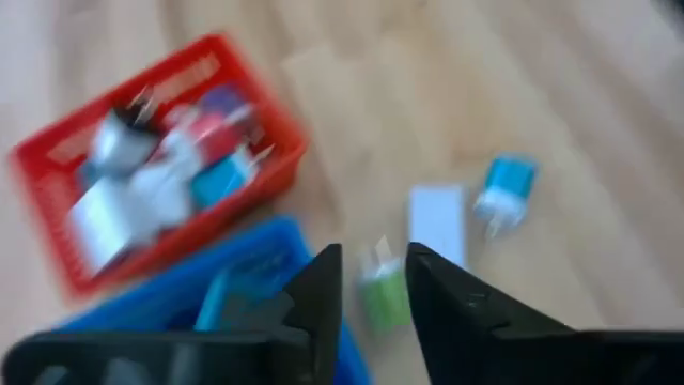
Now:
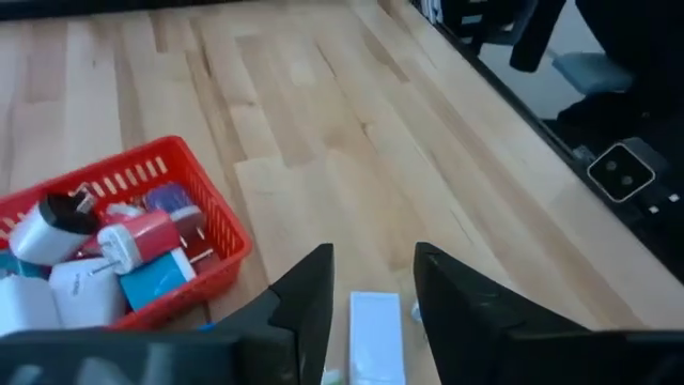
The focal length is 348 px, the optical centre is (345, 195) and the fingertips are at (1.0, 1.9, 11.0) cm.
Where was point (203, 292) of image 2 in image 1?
[265, 191]
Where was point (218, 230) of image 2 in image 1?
[275, 128]
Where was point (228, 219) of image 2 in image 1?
[280, 119]
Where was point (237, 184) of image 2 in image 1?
[290, 79]
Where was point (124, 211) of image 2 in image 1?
[185, 114]
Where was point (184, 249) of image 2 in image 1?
[248, 146]
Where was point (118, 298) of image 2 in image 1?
[192, 199]
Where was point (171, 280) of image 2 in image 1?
[238, 179]
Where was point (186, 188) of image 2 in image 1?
[238, 88]
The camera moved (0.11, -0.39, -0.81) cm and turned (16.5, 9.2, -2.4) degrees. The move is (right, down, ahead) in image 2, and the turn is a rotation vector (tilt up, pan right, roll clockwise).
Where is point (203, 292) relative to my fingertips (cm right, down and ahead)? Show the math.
Same point in image 1: (265, 191)
Lens distortion: small
Corrected for the turn = (265, 191) rotated by (-16.5, -9.2, 2.4) degrees = (197, 292)
Disparity in x = 197 - 203 = -6 px, too small to triangulate
Depth ≈ 22.0 cm
Right of the camera = (x - centre x) · depth / focal length = (203 - 345) · 22.0 / 348 = -9.0 cm
Down from the camera = (y - centre y) · depth / focal length = (292 - 195) · 22.0 / 348 = 6.1 cm
From the fingertips = (right, down, depth) - fingertips = (-9.0, 6.1, 22.0) - (1.0, 1.9, 11.0) = (-10.0, 4.2, 11.0) cm
Is that point where the fingertips would close? no
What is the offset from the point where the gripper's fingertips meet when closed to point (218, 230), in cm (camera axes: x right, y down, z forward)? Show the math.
Same point in image 1: (275, 128)
Lens distortion: small
Corrected for the turn = (275, 128) rotated by (-16.5, -9.2, 2.4) degrees = (216, 224)
Disparity in y = 224 - 230 = -6 px, too small to triangulate
Depth ≈ 23.8 cm
Right of the camera = (x - centre x) · depth / focal length = (218 - 345) · 23.8 / 348 = -8.7 cm
Down from the camera = (y - centre y) · depth / focal length = (230 - 195) · 23.8 / 348 = 2.4 cm
From the fingertips = (right, down, depth) - fingertips = (-8.7, 2.4, 23.8) - (1.0, 1.9, 11.0) = (-9.7, 0.5, 12.8) cm
Is that point where the fingertips would close? no
